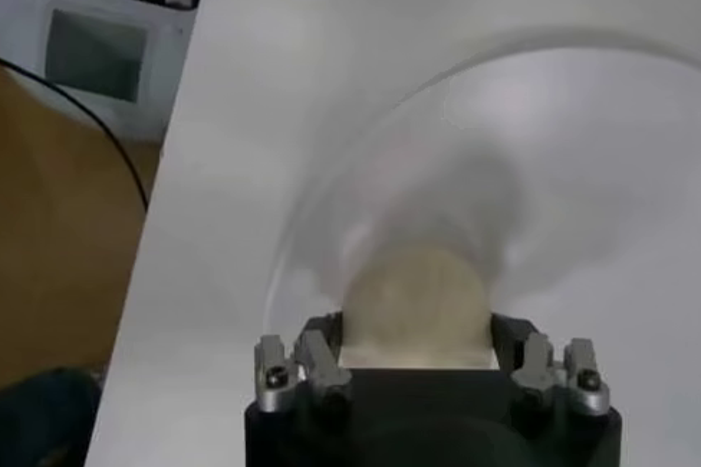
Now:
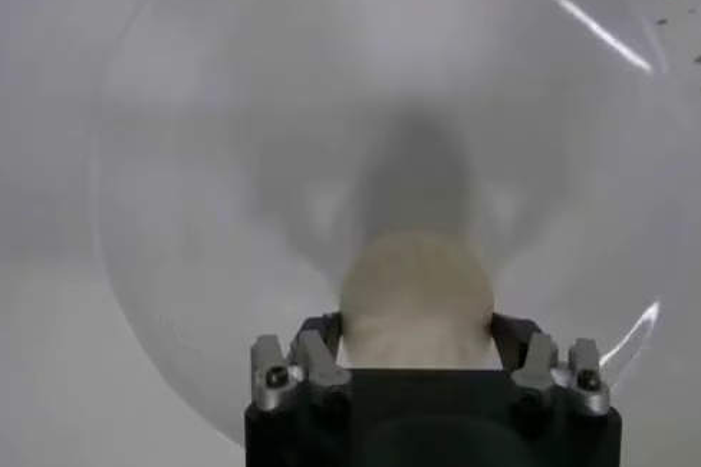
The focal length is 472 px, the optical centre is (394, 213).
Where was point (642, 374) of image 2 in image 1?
out of view
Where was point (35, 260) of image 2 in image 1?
[186, 347]
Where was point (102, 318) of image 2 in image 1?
[234, 420]
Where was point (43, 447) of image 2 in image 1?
out of view
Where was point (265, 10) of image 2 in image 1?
[468, 154]
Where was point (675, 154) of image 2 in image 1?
out of view
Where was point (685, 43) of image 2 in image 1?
out of view
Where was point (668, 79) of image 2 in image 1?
out of view
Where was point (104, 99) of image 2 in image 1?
[291, 209]
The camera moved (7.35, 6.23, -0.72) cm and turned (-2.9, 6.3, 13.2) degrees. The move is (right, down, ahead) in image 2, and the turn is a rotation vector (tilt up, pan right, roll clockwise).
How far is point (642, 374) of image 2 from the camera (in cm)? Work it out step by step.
Same point in image 1: out of view, so can't triangulate
Estimated depth ≈ 28.3 cm
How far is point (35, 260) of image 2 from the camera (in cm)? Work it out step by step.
Same point in image 1: (186, 347)
Lens distortion: small
With the camera's turn undone = (186, 347) rotated by (2.9, -6.3, -13.2) degrees = (161, 379)
Shift in x = 161 − 35 = 126 px
Pixels from centre = 161 − 394 = -233 px
Depth = (focal length × move right − pixels from centre × move ahead) ÷ shift = (472 × 7.35 − (-233) × (-0.72)) ÷ 126 = (3469.2 − 167.76) ÷ 126 = 3301.44 ÷ 126 = 26.2 cm
